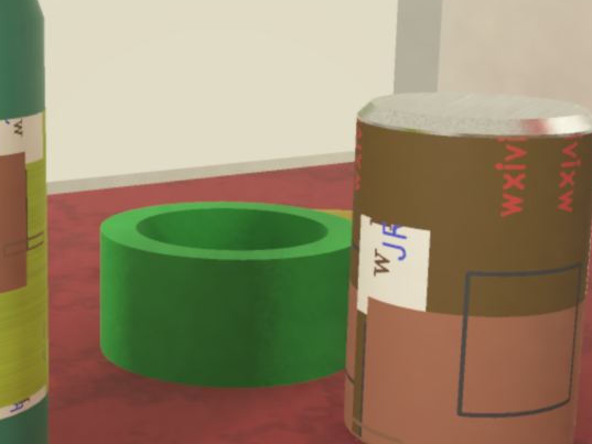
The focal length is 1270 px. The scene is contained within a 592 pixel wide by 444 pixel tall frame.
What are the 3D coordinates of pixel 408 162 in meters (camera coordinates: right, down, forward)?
(0.033, -0.017, 0.373)

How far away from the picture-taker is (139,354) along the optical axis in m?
0.469

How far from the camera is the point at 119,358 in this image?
0.478m

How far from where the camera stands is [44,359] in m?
0.329

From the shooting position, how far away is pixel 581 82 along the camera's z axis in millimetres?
907

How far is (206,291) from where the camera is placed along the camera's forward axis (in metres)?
0.453

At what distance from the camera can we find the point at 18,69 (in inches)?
11.89

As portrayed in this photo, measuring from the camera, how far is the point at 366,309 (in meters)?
0.394

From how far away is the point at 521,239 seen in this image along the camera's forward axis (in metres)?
0.371

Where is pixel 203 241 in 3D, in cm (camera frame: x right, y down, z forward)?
(-3.9, 0.8, 53.8)

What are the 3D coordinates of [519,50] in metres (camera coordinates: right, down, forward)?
(0.164, -0.126, 0.947)

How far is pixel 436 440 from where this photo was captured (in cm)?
38.4
